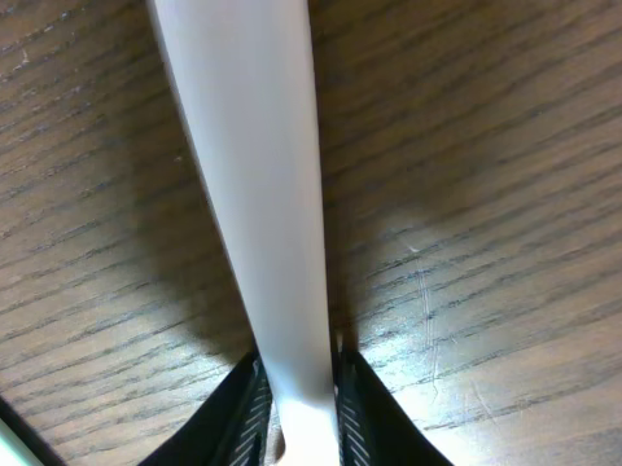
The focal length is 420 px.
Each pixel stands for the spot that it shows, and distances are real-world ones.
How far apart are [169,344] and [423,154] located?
67 millimetres

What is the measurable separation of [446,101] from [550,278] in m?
0.04

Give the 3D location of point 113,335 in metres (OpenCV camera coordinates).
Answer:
(-0.044, 0.023, 0.091)

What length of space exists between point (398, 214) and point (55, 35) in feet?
0.22

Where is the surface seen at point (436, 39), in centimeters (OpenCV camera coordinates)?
(2.0, -3.2, 6.9)

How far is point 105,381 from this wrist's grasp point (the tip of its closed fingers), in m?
0.04

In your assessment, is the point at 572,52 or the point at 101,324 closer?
the point at 572,52

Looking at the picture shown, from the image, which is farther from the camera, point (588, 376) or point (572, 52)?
point (588, 376)

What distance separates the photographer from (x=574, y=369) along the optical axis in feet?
0.32

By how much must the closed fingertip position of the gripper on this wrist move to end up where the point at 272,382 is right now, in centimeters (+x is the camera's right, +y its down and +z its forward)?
(-0.6, -0.1, 0.0)

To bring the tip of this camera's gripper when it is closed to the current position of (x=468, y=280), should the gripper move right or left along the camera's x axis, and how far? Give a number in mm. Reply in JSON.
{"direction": "right", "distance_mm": 35}

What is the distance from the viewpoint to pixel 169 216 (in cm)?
8.0

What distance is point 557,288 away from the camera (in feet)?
0.29

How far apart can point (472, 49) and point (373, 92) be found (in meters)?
0.02

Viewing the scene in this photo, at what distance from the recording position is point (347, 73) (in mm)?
70

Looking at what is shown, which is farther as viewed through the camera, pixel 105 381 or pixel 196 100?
pixel 105 381

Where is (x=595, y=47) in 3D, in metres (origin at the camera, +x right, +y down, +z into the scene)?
(0.047, -0.031, 0.069)

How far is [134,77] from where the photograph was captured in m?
0.07

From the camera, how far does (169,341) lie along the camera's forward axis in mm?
92

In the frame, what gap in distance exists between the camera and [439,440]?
0.10m

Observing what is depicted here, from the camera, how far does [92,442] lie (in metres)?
0.10

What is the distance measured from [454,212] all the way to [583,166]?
24mm

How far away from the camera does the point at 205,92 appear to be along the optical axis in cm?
7.1

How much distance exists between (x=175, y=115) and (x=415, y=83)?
0.04 metres
